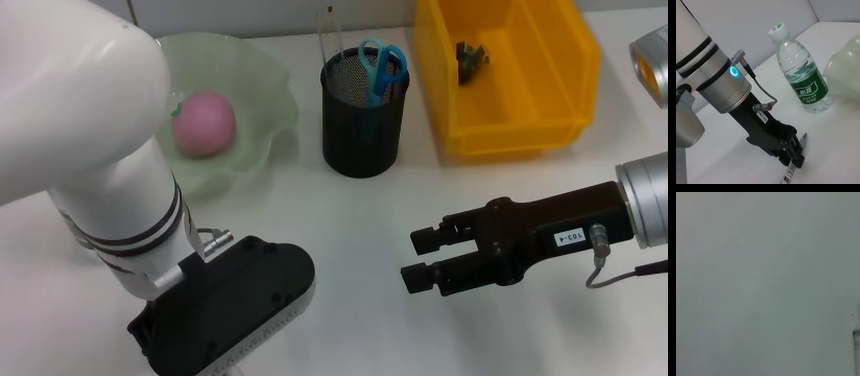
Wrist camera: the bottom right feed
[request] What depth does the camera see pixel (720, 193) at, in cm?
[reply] 18.9 centimetres
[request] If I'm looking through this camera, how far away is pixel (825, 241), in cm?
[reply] 18.6 centimetres
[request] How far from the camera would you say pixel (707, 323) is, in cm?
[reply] 18.9 centimetres
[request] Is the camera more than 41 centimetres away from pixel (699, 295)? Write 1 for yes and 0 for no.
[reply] 0
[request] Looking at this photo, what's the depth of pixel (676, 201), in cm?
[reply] 19.0 centimetres
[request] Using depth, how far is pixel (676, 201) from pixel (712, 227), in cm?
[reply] 1.8 centimetres
